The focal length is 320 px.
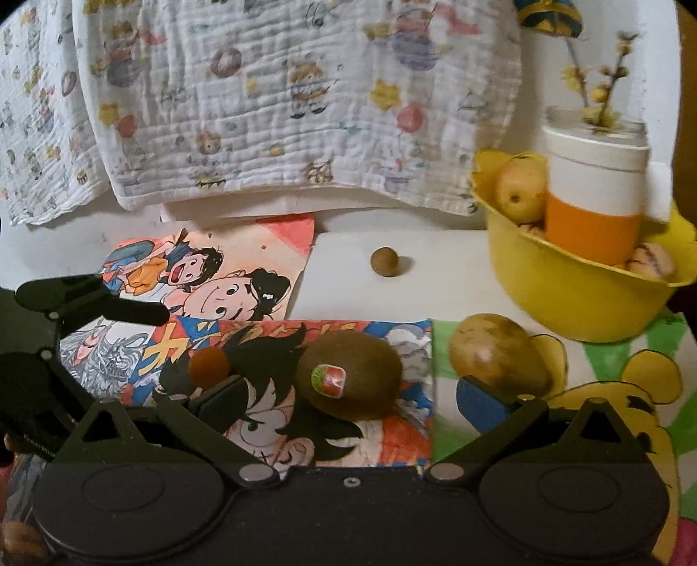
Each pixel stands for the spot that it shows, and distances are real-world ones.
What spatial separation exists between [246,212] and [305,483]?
365 mm

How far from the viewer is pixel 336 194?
34.7cm

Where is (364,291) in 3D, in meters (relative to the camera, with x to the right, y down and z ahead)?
(0.011, -0.007, 0.302)

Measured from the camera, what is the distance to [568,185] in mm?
174

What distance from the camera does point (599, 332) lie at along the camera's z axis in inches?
7.31

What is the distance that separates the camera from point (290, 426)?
0.206 metres

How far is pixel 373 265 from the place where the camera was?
1.022 feet

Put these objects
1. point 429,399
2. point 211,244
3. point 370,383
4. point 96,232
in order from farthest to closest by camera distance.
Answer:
point 96,232 > point 211,244 > point 429,399 > point 370,383

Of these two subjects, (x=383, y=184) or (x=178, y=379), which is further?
(x=383, y=184)

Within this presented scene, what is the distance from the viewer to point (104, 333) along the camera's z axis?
0.301 meters

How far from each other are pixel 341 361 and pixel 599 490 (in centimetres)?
15.5

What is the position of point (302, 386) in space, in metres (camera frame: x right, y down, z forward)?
(-0.032, 0.054, 0.196)

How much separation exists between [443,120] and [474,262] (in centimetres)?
14.2

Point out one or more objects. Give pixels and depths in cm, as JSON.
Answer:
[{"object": "printed cloth", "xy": [282, 99], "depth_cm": 26.9}, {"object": "kiwi", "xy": [350, 374], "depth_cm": 17.9}, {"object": "bowl", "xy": [580, 305], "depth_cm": 17.6}, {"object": "pear", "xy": [499, 355], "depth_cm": 17.3}]

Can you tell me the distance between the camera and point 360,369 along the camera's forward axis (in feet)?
0.594

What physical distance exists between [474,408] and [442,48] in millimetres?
268

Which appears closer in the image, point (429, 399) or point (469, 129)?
point (429, 399)

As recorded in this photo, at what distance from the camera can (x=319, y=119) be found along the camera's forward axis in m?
0.278
